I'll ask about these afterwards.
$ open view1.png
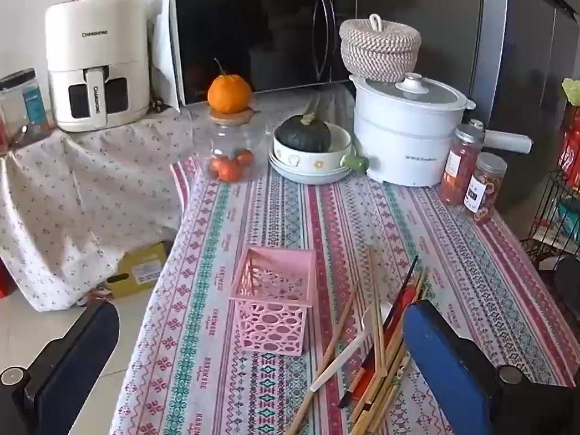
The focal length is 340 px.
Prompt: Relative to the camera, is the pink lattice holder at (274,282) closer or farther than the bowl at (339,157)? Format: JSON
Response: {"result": "closer"}

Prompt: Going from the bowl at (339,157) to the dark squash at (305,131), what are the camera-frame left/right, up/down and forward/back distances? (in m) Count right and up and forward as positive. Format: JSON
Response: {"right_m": -0.062, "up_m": 0.048, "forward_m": 0.007}

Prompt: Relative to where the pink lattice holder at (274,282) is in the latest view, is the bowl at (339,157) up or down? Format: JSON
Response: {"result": "up"}

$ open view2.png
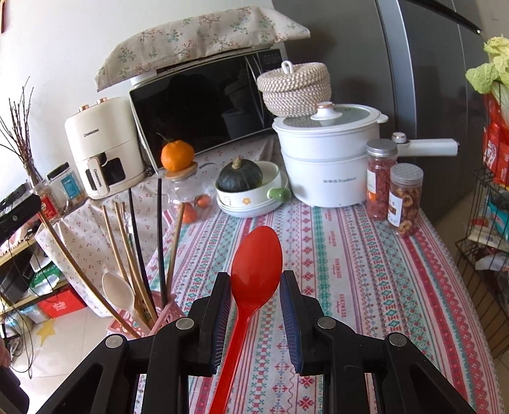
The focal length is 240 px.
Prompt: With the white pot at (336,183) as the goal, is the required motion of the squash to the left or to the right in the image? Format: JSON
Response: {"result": "right"}

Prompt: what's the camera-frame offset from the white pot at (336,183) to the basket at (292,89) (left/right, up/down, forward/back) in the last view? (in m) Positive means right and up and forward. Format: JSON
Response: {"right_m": -0.081, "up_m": 0.200, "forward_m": 0.003}

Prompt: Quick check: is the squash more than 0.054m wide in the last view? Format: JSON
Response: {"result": true}

